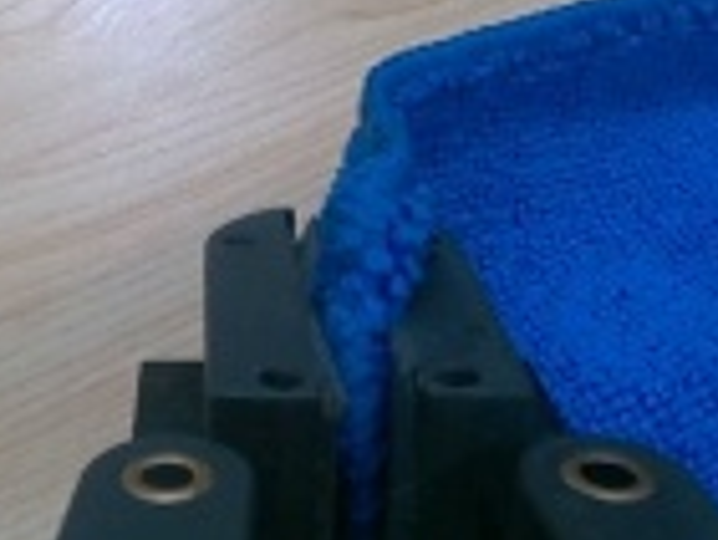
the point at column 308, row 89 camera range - 0.222 m
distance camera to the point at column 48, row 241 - 0.188 m
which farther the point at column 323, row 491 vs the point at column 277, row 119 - the point at column 277, row 119
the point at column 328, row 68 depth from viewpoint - 0.227 m
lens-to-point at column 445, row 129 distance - 0.153 m
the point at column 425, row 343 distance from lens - 0.087 m
